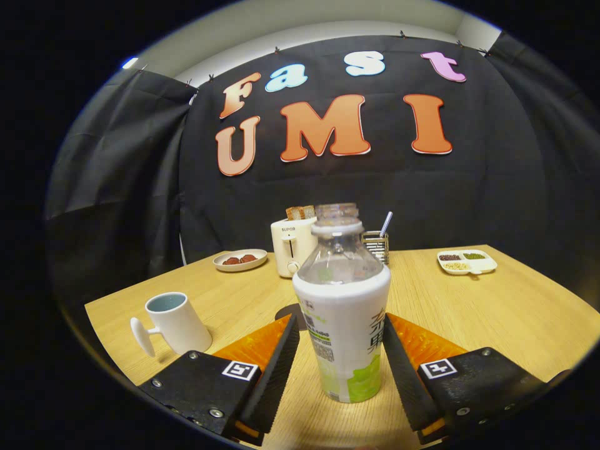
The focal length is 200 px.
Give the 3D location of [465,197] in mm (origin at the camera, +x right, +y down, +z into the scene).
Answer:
(558, -120, 528)

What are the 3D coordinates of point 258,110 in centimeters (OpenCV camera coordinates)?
(-23.4, -63.3, 84.5)

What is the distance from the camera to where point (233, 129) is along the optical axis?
0.923 metres

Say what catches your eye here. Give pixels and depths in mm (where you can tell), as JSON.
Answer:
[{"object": "divided white tray", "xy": [467, 261], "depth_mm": 372}, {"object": "dark coaster", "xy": [285, 312]}, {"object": "white cup", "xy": [177, 325]}, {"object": "white toaster", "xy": [291, 247], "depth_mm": 511}, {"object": "wire holder", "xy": [377, 244]}, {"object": "wooden table", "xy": [497, 312], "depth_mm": 188}]

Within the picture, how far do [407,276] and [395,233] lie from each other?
29.1 centimetres

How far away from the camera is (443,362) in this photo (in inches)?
2.03

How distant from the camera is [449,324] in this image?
8.69 inches

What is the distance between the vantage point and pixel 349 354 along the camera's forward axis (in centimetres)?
10.2

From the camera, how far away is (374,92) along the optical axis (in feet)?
1.977

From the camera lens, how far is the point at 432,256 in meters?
0.490

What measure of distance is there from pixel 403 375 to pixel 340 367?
5.5 centimetres

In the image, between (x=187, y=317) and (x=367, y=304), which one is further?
(x=187, y=317)

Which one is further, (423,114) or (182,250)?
(182,250)

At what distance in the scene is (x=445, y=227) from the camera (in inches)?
22.69

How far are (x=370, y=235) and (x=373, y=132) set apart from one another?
424mm

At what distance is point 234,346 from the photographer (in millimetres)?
96

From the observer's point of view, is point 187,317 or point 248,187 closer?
point 187,317

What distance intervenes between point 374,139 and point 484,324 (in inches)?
27.57
